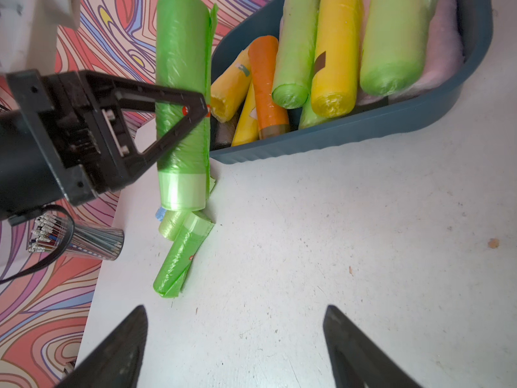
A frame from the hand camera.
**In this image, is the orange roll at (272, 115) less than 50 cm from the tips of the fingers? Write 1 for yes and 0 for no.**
1

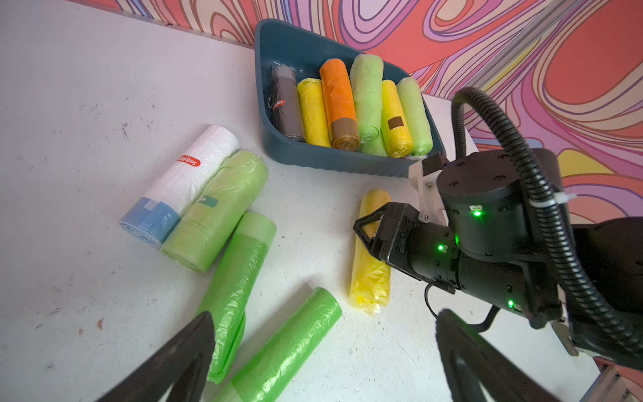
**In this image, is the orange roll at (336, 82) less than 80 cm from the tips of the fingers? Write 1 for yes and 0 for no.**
1

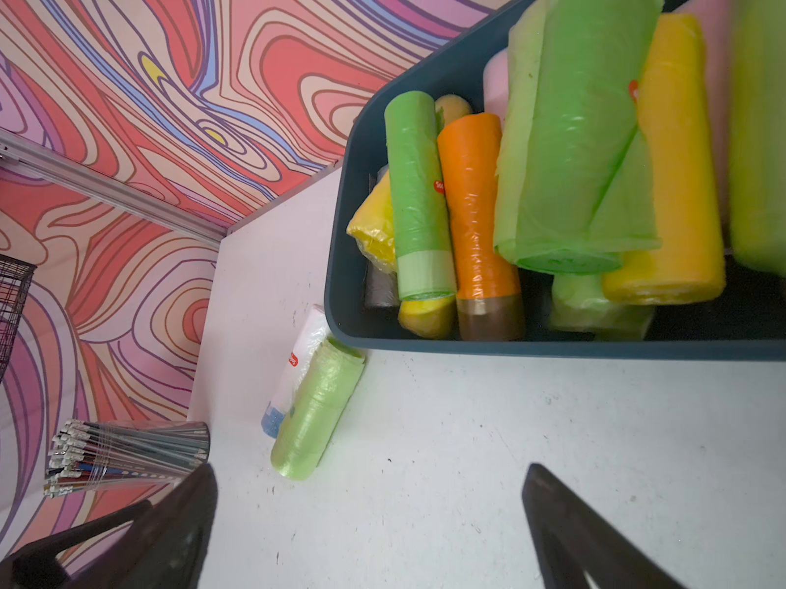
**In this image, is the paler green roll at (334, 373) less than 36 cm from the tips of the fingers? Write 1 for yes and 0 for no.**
1

